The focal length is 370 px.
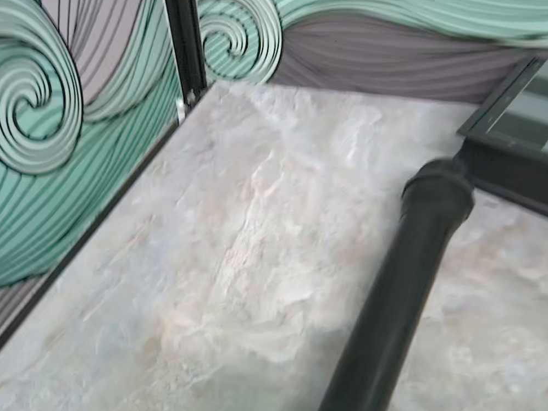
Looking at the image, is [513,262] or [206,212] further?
[206,212]

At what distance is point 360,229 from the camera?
32.2cm

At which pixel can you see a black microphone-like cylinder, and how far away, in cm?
(393,315), 22.8 cm

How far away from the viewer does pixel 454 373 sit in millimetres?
233

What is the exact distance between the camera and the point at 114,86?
1.354 ft

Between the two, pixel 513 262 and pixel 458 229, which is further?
pixel 458 229

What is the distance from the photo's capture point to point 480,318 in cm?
26.1

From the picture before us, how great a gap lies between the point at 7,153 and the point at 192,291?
0.20 metres

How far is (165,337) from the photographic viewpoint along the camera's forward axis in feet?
0.82

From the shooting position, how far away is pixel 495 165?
33.8cm

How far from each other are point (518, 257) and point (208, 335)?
0.24 metres

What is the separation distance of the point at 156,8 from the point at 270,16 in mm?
146

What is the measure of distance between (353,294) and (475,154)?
171mm

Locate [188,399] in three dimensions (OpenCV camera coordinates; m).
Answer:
(-0.054, 0.114, 0.220)

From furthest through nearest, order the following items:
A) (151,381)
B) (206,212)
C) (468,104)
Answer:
(468,104) > (206,212) > (151,381)

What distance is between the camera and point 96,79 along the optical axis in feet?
1.27

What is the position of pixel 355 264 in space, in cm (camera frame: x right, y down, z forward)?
(6.2, 4.4, 29.5)

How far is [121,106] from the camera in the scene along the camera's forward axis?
0.43 metres
